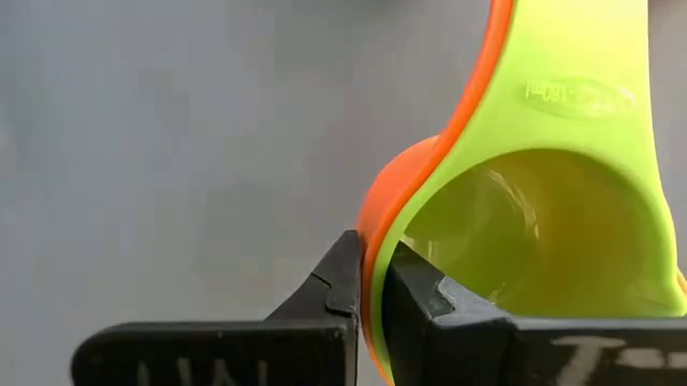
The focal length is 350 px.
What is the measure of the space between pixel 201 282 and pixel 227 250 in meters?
0.02

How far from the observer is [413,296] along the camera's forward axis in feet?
0.23

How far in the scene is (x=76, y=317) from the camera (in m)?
0.17

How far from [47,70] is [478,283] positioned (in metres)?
0.21

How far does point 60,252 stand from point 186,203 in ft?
0.21

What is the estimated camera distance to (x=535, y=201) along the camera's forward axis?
0.12 meters

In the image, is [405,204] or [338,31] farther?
[338,31]

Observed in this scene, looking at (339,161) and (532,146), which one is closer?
(532,146)

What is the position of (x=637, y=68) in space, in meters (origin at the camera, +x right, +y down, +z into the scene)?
(0.070, -0.030, 0.084)

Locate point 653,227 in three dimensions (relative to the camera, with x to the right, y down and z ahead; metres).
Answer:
(0.082, 0.009, 0.093)

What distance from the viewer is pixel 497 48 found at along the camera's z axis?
0.261ft

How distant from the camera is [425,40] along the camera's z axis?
0.18 meters

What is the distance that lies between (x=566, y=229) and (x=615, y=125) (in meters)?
0.04

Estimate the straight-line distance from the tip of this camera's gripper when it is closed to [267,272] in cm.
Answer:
8.8

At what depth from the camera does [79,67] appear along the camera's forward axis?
163mm

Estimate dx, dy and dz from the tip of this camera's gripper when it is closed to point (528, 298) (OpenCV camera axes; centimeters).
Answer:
(5.2, 1.7, 1.1)

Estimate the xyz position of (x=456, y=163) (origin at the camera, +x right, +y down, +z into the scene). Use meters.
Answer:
(0.026, -0.007, 0.081)

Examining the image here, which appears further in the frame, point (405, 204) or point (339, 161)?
point (339, 161)

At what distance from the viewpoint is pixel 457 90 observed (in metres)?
0.18

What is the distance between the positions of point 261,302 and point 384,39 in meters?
0.15

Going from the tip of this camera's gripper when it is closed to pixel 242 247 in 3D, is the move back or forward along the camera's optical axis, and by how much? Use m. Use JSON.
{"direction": "forward", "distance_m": 0.068}

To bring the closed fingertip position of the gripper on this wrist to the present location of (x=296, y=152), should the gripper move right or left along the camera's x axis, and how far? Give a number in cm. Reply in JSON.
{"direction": "left", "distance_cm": 3.3}

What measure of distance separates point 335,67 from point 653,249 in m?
0.14

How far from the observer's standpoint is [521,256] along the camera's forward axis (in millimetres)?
124

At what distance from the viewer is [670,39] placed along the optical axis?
195mm
